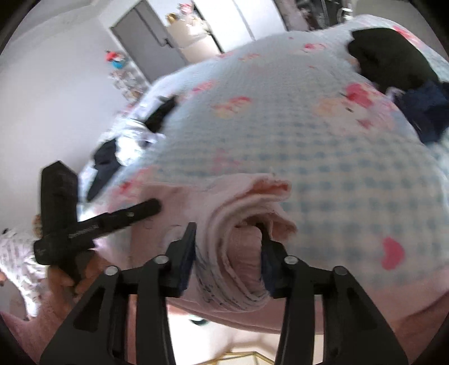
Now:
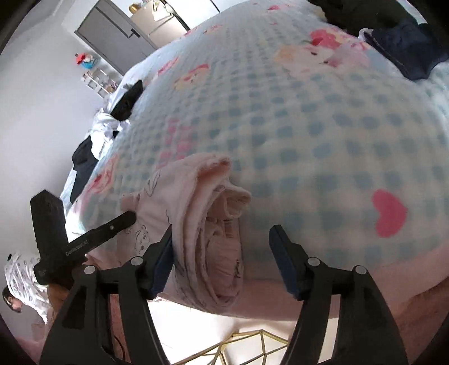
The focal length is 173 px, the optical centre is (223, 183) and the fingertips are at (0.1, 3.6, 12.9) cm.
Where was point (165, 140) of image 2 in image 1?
[211, 167]
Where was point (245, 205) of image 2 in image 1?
[291, 234]
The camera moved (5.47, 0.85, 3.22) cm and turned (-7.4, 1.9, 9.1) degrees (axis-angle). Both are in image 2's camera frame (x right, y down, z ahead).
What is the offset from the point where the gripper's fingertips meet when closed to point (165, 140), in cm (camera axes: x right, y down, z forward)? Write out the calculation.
Match in image 1: (211, 167)
Lens distortion: too large to triangulate
Depth by eye ≈ 25.9 cm
Right of the camera ≈ -9.3 cm
Down from the camera ≈ -6.8 cm
From the fingertips = (right, down, depth) - fingertips = (-9.3, -6.8, 25.9) - (0.1, 3.6, 12.9) = (-9.4, -10.4, 13.0) cm
Is that point where the fingertips would close? no
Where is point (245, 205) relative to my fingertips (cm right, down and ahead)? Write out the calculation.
Match in image 1: (291, 234)
Lens distortion: too large to triangulate
Depth by eye ≈ 12.6 cm
Right of the camera = (x - centre x) * depth / focal length = (245 - 223) * 12.6 / 173 = 1.6 cm
Down from the camera = (y - centre y) * depth / focal length = (205 - 183) * 12.6 / 173 = 1.6 cm
From the fingertips = (right, down, depth) - fingertips = (1.6, 1.6, 12.6) - (0.1, 3.6, 12.9) = (1.5, -2.0, -0.3) cm
Is that point where the fingertips would close? no
